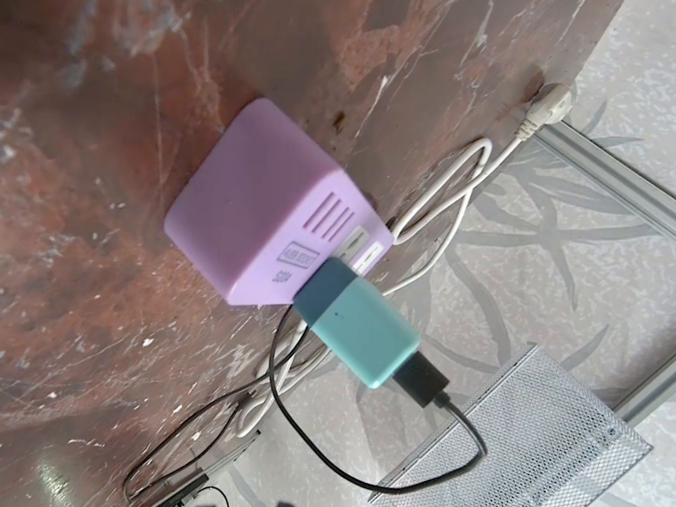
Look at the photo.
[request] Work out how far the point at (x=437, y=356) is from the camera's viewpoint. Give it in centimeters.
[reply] 83.0
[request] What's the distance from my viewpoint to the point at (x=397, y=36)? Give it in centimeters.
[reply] 16.7
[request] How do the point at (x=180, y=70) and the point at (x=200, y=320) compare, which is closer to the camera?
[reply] point at (x=180, y=70)
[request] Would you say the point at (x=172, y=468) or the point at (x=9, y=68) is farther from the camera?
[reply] point at (x=172, y=468)
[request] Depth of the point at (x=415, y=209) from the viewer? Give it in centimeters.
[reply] 39.0
